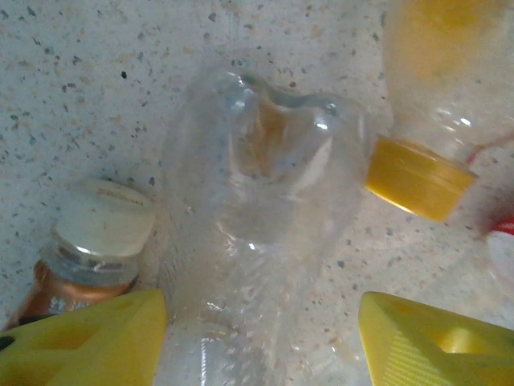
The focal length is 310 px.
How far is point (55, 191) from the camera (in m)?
0.131
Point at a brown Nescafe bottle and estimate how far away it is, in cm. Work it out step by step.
Position in the image: (86, 267)
Edge pixels: (45, 247), (131, 287)
Size in pixels = √((131 - 45)² + (287 - 247)²) = 95 px
Actual size ≈ 3.3 cm
Distance from the camera = focal length × actual size / size in pixels = 310 × 3.3 / 95 = 10.8 cm
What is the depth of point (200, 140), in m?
0.123
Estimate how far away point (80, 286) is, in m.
0.106
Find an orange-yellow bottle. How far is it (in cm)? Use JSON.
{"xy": [448, 48], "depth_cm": 12.0}
